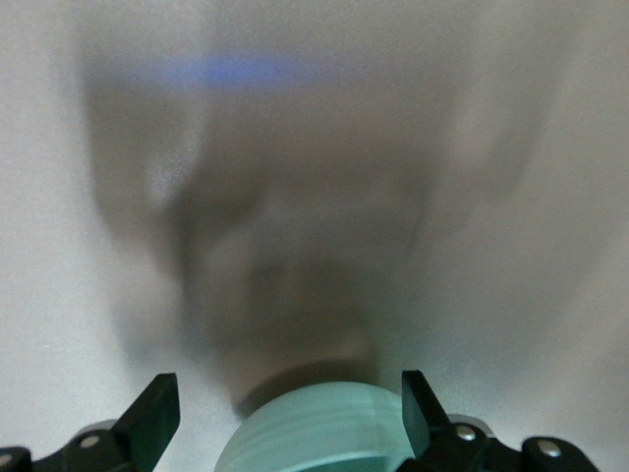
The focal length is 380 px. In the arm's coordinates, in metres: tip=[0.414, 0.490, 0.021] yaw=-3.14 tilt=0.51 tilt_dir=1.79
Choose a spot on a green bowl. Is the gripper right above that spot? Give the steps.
Green bowl: pixel (314, 433)
Going straight down, the gripper lands at: (288, 335)
Gap right in the picture ≈ 0.007 m
Gap up in the picture ≈ -0.014 m
Picture right, in the arm's axes = (cos(yaw), sin(yaw)) = (cos(-3.14), sin(-3.14)) = (-1.000, -0.002)
Picture up, in the arm's axes = (-sin(yaw), cos(yaw)) = (0.002, -1.000)
Move = gap right × picture right + gap up × picture up = 0.007 × (-1.000, -0.002) + (-0.014) × (0.002, -1.000) = (-0.007, 0.014) m
Goal = tip + move = (0.414, 0.490) + (-0.007, 0.014) = (0.407, 0.504) m
Length of the move = √((-0.007)² + 0.014²) = 0.016 m
Lined up (within 0.02 m)? 0.016 < 0.02, so yes
